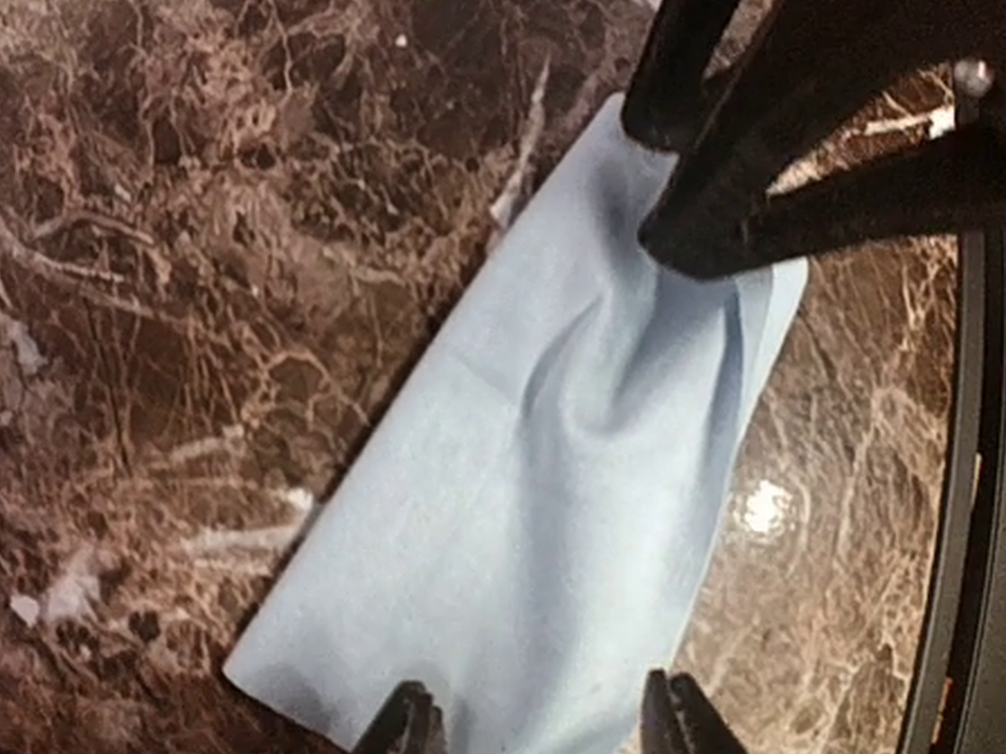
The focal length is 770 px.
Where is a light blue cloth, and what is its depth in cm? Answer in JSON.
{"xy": [509, 550], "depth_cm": 13.1}
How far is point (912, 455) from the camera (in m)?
0.16
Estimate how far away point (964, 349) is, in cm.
17.4
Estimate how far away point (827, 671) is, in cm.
13.9
